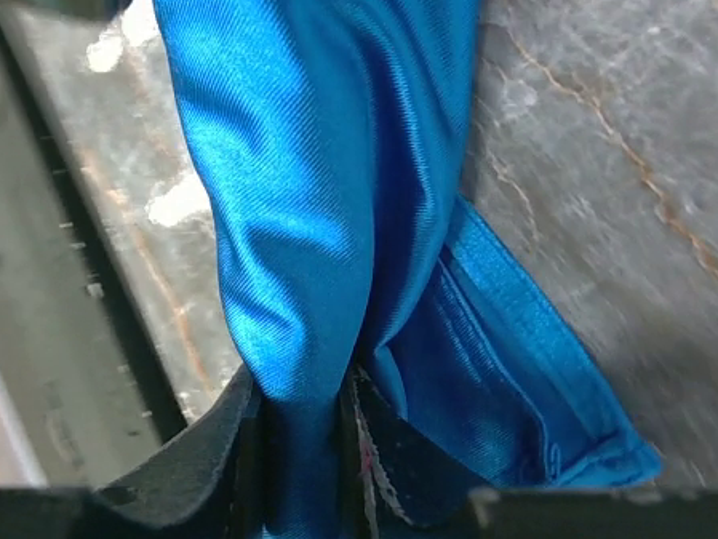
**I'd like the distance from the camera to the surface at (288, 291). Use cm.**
Roughly 10.7 centimeters.

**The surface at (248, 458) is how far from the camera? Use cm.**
Close to 10.4 centimeters.

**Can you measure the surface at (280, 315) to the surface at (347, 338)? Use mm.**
Estimated: 14 millimeters.

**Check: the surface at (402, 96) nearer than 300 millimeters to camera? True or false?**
true

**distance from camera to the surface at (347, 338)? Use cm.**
Maybe 11.5 centimeters.

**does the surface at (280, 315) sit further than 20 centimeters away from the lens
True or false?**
false

